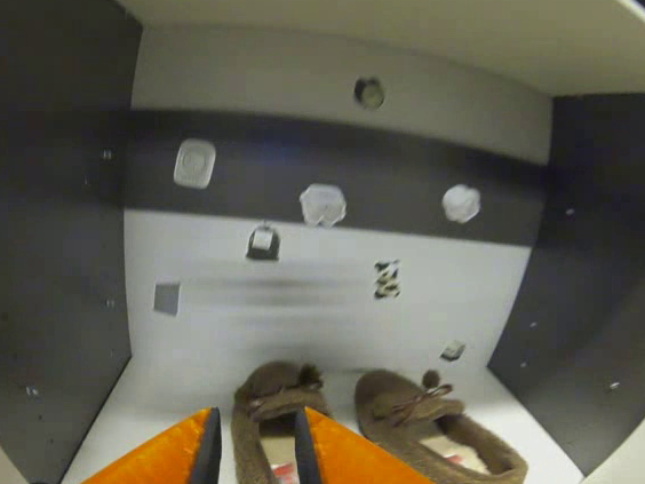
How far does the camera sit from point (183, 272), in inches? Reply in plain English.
The distance between the lens and point (183, 272) is 14.3 inches.
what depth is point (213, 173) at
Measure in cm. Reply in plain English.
The camera is separated from point (213, 173) by 33.8 centimeters.
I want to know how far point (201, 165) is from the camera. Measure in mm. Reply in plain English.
Point (201, 165) has a depth from the camera of 333 millimeters.
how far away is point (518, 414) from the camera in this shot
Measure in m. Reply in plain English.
Point (518, 414) lies at roughly 0.346 meters from the camera.
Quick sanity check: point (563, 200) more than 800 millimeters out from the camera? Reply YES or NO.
NO.
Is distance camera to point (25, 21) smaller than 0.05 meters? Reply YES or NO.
NO.
